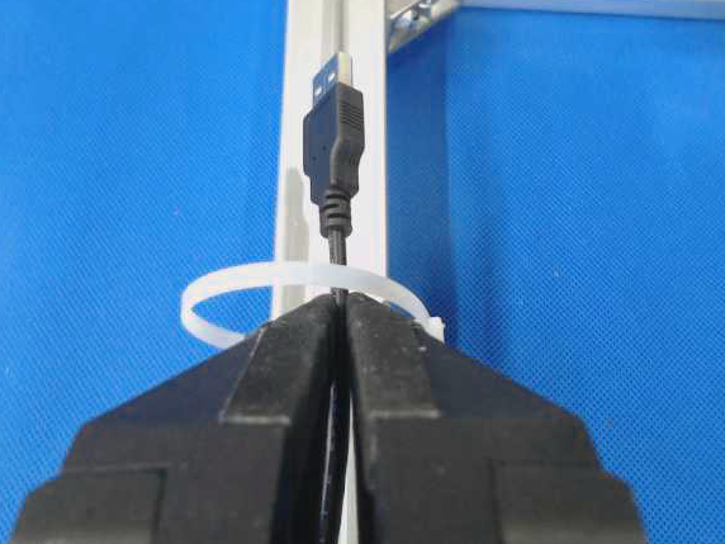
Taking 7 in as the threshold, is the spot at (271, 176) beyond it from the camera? Yes.
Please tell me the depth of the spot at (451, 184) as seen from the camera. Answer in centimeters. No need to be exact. About 26 cm.
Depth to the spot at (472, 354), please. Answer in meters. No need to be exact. About 0.23 m.
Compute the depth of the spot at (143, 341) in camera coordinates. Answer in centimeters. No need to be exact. About 23 cm.
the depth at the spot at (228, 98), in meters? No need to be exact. About 0.27 m.
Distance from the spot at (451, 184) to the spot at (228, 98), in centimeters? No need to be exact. About 8 cm.
